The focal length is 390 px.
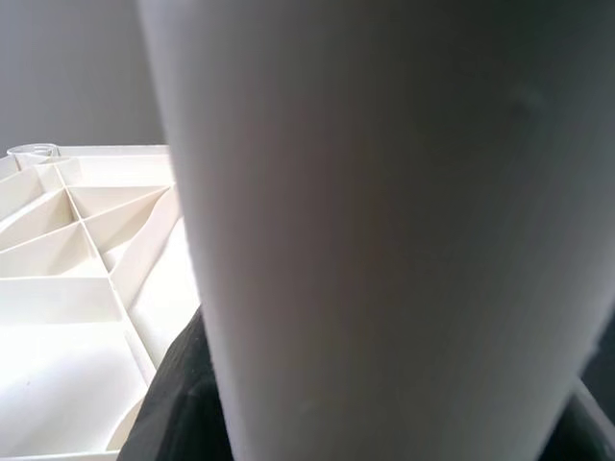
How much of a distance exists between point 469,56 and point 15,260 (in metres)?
0.29

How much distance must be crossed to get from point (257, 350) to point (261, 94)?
0.116 feet

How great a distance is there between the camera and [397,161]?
4.3cm

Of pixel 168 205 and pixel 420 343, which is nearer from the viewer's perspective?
pixel 420 343

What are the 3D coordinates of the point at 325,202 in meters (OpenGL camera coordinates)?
(0.002, 0.003, -0.046)

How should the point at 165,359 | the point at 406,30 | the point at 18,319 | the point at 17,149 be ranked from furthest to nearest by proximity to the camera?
the point at 17,149 > the point at 18,319 > the point at 165,359 > the point at 406,30

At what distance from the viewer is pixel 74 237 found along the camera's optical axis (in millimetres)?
280

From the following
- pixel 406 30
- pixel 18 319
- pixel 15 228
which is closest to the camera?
pixel 406 30

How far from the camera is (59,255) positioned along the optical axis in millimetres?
260

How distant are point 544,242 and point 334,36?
0.04 meters

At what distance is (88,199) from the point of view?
1.105 feet

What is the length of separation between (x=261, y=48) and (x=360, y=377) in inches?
1.76

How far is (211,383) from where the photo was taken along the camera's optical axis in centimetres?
6.0

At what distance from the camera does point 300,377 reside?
0.06 metres

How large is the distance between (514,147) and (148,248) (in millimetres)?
273

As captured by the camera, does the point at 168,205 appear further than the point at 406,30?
Yes

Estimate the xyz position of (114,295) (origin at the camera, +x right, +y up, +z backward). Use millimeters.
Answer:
(-111, -40, -223)

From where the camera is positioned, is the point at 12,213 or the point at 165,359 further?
the point at 12,213

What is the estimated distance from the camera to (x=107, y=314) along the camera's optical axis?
20.9 cm

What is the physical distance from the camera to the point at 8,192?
345mm

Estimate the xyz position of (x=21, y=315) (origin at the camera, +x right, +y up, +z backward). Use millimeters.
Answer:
(-154, -48, -209)

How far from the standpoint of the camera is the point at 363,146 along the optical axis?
43 mm
